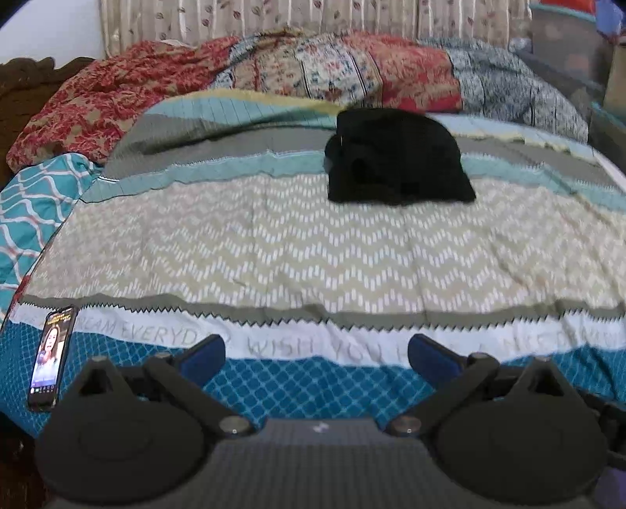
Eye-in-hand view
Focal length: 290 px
Let me know the depth of the patterned bedspread at 274,251. In cm, please. -> I'd say 33.6 cm.
How far away does point 516,217 sit from the point where this was shot? In cm, please. -> Point 516,217 sits about 34.1 cm away.
From the camera, how far is point 263,69? In cm, please. -> Its depth is about 61.1 cm.
Relative to the camera, is point 150,207 farther off than point 323,273? -> yep
Point 110,162 is it farther from camera than point 543,267? -> yep
